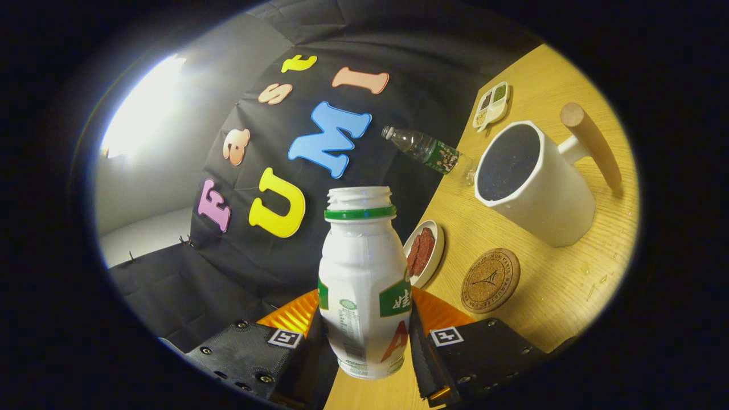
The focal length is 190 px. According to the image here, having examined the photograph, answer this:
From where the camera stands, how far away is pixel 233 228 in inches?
33.25

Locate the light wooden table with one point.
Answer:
(569, 285)

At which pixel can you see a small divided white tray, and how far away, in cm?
(491, 106), 32.4 cm

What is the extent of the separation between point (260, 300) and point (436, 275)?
3.170 feet

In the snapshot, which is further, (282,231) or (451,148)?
(282,231)

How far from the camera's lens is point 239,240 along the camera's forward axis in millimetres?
841

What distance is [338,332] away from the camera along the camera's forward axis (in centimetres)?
8.8

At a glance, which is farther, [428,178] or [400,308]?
[428,178]

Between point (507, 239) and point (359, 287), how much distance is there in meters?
0.162

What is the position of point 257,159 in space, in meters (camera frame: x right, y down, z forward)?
(-0.574, -0.308, 0.798)

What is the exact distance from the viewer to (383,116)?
2.314 feet

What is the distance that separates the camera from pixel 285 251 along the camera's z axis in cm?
81.8

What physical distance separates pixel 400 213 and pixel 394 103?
558 millimetres

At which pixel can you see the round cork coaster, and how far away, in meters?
(490, 280), 0.141 meters

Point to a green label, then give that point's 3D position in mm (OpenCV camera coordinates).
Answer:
[430, 151], at (108, -124, 302)

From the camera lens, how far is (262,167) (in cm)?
79.9

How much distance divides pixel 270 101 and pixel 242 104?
0.252m

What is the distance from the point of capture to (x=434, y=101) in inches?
25.81

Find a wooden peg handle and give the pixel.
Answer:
(592, 143)

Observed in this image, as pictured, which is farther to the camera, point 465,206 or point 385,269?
point 465,206

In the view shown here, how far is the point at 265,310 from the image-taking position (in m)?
0.733

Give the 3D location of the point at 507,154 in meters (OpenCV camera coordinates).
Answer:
(0.100, -0.048, 0.102)
